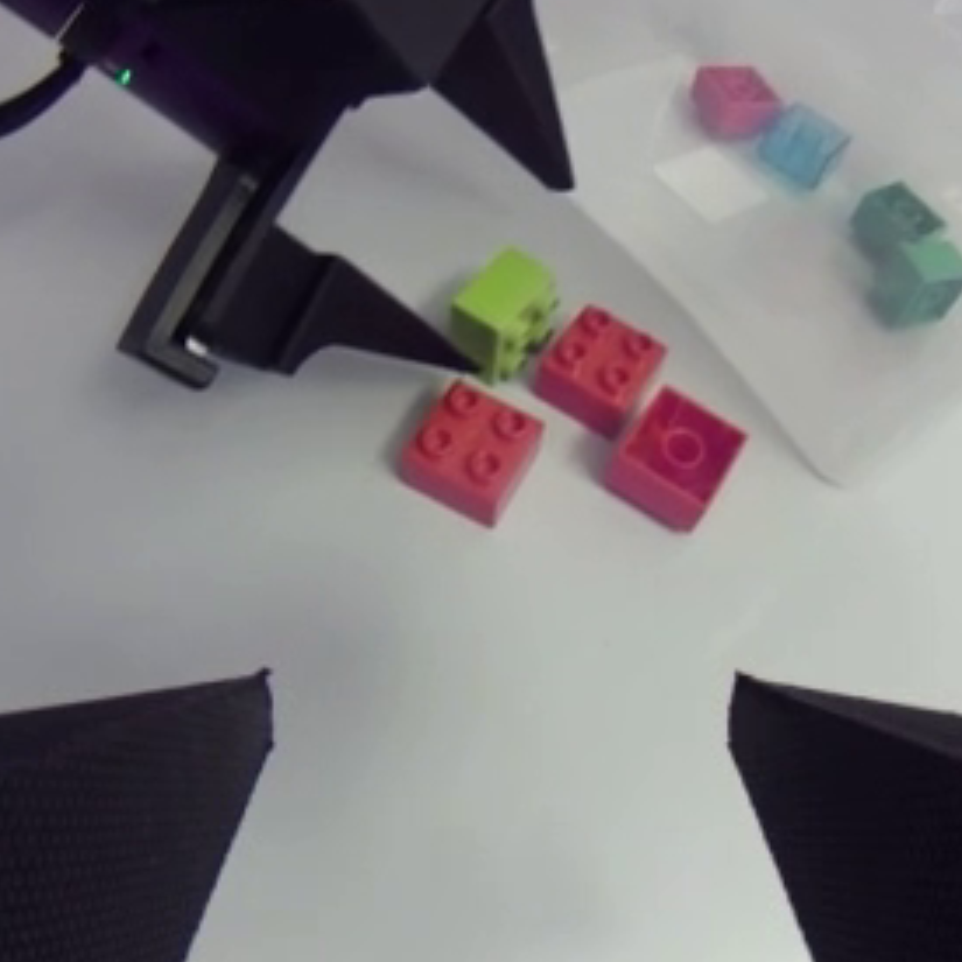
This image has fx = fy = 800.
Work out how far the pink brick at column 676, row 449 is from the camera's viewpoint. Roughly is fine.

24 centimetres.

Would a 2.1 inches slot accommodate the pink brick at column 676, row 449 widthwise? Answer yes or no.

Yes.

